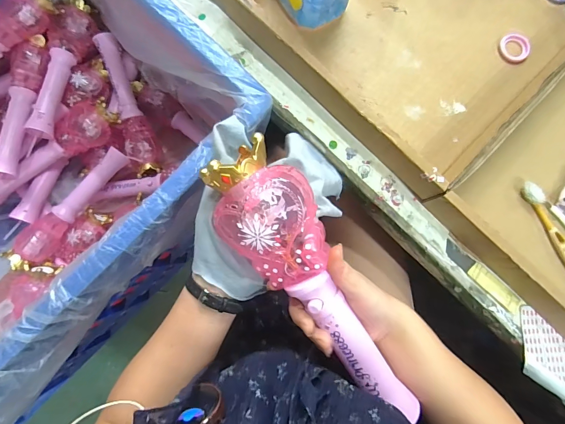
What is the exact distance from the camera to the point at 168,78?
0.665 m

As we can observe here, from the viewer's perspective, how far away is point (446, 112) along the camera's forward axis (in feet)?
1.349

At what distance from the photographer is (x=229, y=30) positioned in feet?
1.403

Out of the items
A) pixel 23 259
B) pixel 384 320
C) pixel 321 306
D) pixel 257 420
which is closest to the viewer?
pixel 257 420

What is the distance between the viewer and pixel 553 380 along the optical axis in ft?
1.240

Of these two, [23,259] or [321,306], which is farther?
[23,259]

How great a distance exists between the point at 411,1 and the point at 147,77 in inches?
21.81

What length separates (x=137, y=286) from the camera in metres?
0.636

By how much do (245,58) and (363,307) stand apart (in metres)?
0.332

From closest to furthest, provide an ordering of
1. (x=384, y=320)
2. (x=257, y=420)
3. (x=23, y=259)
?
(x=257, y=420) < (x=384, y=320) < (x=23, y=259)

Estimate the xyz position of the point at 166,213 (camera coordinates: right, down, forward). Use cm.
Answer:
(-13.2, 0.1, 37.7)

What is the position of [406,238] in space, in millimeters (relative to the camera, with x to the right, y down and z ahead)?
(153, 32, 409)

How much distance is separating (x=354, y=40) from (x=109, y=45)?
558mm

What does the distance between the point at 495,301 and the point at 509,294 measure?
18 mm

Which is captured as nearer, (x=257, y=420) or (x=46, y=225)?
(x=257, y=420)

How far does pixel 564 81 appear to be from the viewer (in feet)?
1.365

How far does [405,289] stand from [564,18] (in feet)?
1.414

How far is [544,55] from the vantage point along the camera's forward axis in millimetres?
421

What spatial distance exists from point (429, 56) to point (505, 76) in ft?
0.328

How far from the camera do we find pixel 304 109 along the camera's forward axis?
41.3cm

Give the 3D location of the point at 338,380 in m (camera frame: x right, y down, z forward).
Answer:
(0.054, 0.160, 0.318)

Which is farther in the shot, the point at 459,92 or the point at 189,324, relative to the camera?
the point at 459,92

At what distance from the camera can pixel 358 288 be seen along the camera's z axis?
30.7cm
